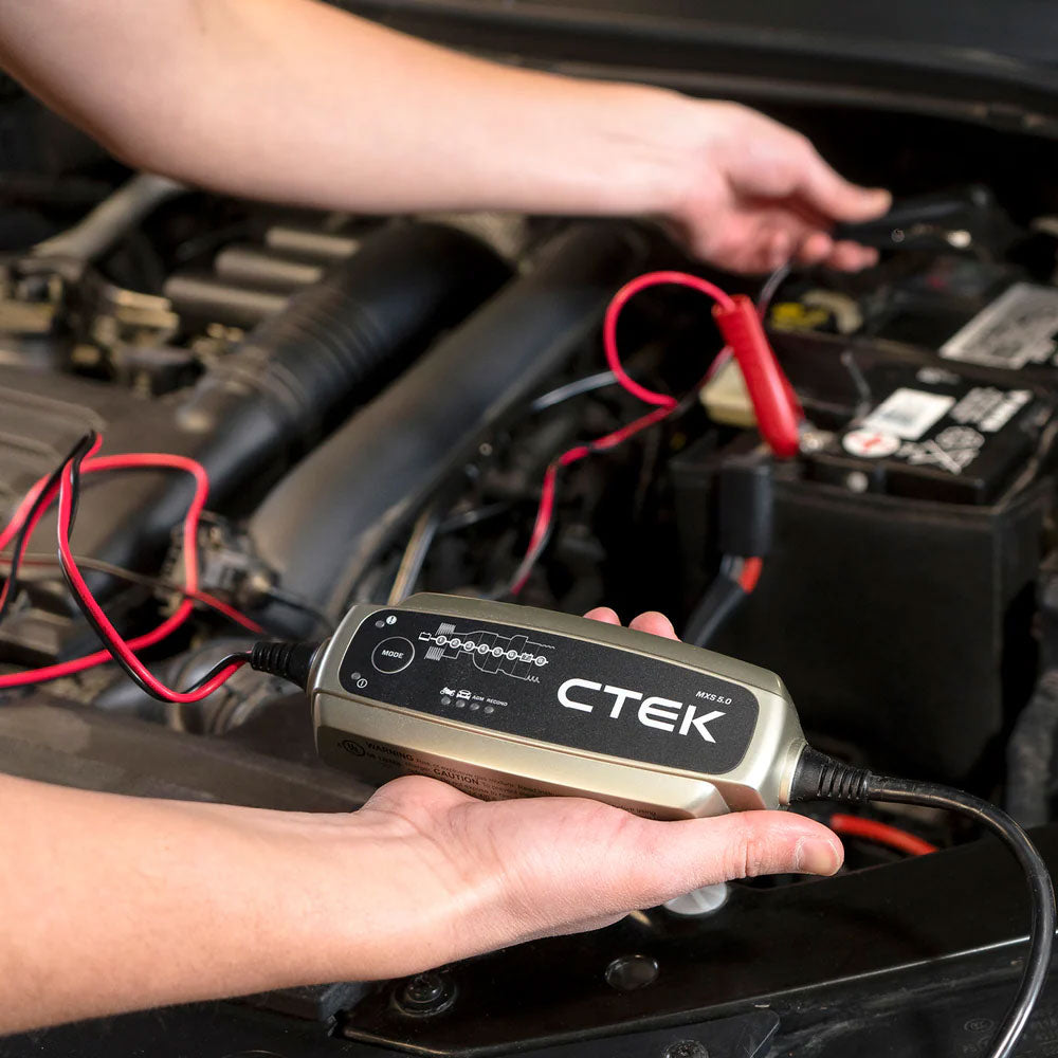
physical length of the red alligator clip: 10 centimetres.
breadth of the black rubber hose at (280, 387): 8 centimetres.
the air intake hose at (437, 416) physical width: 7 centimetres.
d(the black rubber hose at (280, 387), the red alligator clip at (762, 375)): 34 centimetres.
